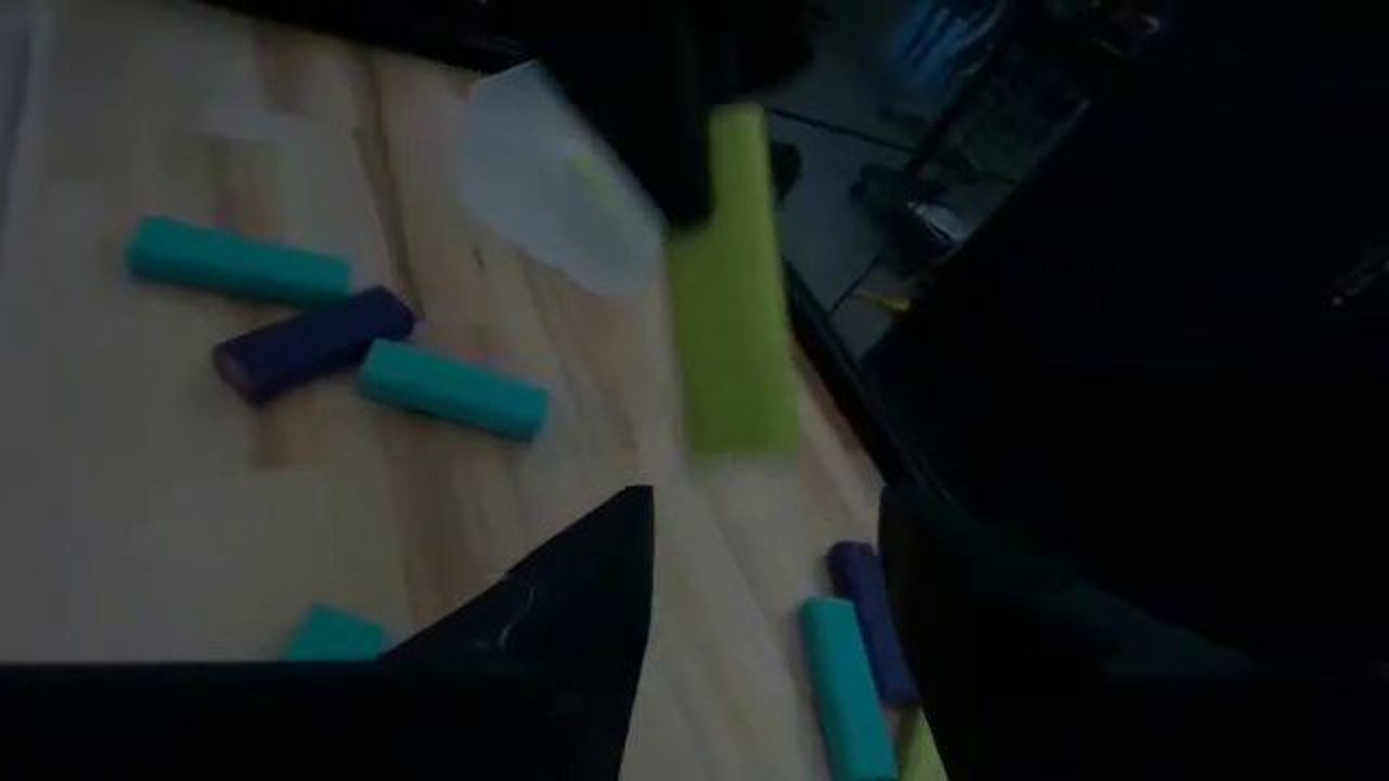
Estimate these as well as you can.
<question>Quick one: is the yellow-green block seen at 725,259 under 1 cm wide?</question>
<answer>No</answer>
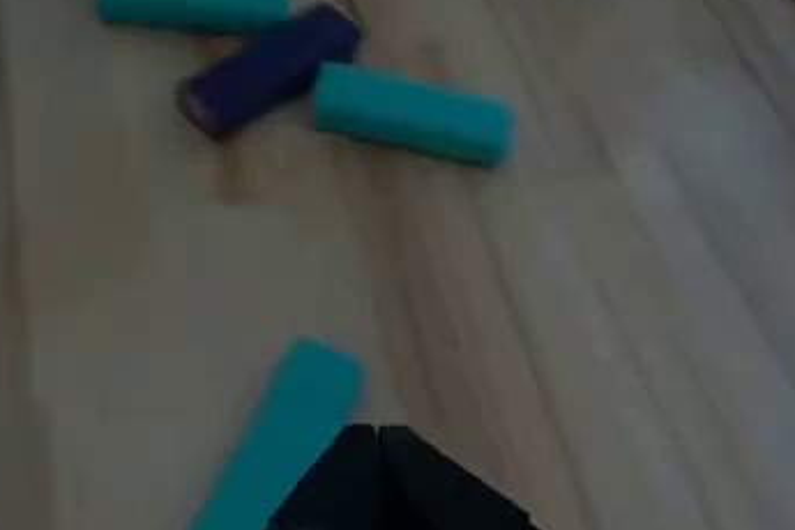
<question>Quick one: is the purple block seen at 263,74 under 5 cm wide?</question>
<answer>Yes</answer>
